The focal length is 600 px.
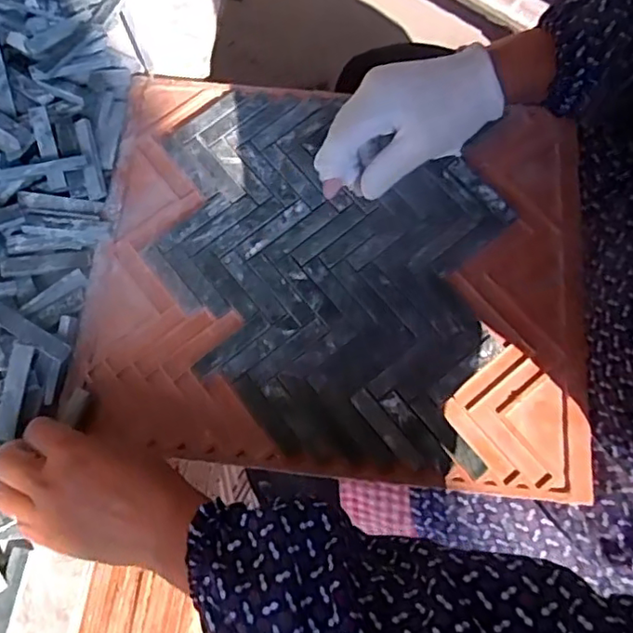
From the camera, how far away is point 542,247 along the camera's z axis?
0.450 meters

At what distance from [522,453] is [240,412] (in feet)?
0.634

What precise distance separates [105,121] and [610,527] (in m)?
0.462

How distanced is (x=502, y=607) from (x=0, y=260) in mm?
377

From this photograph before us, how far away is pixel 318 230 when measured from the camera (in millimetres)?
443

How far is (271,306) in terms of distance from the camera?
0.429 m

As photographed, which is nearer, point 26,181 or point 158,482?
point 158,482

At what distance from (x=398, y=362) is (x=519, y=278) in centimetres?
11.3

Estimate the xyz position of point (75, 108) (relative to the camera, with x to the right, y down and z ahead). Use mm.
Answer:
(-189, -163, 448)

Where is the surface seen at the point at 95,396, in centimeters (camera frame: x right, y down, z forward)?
(-15.6, 5.6, 41.4)

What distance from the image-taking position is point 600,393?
412 millimetres

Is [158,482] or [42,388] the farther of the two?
[42,388]

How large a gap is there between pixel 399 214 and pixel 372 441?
167 millimetres

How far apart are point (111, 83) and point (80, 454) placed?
11.67 inches

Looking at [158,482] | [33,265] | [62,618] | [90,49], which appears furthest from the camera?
[90,49]

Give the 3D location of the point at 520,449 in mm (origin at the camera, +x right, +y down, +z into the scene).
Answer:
(136, 89, 416)

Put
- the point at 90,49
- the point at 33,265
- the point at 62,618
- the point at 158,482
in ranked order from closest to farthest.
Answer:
the point at 158,482, the point at 62,618, the point at 33,265, the point at 90,49

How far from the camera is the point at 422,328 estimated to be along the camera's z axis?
16.85 inches

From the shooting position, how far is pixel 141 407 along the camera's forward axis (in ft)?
1.348

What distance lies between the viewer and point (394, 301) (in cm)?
43.3

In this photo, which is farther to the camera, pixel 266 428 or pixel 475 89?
pixel 266 428

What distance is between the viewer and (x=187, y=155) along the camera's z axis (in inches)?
17.69

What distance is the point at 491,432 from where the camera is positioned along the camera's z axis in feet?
1.373
